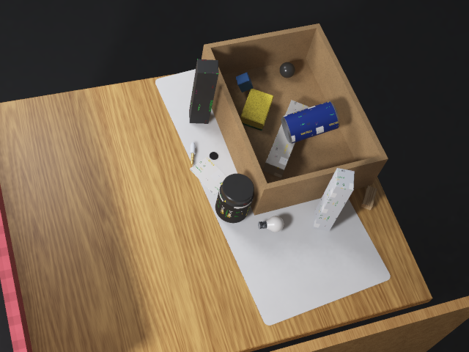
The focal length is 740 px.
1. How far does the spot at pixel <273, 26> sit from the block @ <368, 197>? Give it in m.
1.5
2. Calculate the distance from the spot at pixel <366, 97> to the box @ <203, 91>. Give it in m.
1.4
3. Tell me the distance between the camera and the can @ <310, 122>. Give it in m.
1.7
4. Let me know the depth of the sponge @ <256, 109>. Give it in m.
1.8
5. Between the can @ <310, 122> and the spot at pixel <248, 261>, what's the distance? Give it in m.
0.3
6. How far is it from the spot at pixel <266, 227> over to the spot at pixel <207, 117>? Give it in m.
0.3
